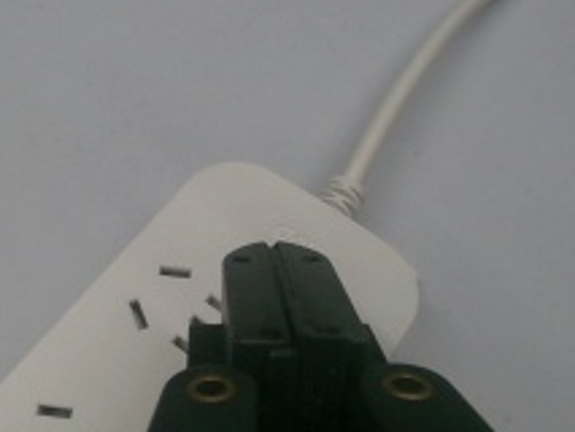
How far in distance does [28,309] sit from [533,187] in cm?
16.8

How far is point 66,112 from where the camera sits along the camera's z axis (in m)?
0.20

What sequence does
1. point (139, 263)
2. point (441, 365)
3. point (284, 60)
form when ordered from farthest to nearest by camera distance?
point (284, 60)
point (441, 365)
point (139, 263)

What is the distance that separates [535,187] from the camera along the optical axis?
0.689 feet

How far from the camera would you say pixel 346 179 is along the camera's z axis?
0.17 meters

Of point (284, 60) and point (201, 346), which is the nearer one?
point (201, 346)

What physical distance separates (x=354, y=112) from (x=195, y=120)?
0.06 meters

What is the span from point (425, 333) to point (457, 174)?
0.06 meters

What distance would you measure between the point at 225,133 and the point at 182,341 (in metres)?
0.09

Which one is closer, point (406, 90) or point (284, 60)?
point (406, 90)

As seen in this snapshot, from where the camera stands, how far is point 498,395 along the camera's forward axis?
0.17 meters

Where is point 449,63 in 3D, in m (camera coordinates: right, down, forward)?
(0.059, -0.057, 0.234)

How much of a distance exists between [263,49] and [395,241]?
90 mm

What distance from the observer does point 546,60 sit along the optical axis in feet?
0.79

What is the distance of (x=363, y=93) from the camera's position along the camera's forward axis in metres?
0.22

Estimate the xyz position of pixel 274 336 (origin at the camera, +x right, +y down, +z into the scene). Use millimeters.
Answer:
(-2, 17, 80)

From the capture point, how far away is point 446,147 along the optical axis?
0.21 m

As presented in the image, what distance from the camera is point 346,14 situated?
0.24m

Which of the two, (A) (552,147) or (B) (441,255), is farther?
(A) (552,147)

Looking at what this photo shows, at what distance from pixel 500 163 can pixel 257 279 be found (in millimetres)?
141

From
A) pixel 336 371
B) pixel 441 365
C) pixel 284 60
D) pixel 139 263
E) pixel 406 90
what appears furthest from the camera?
pixel 284 60

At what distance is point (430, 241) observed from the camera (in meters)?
0.19

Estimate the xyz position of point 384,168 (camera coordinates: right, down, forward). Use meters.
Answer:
(0.032, -0.016, 0.206)
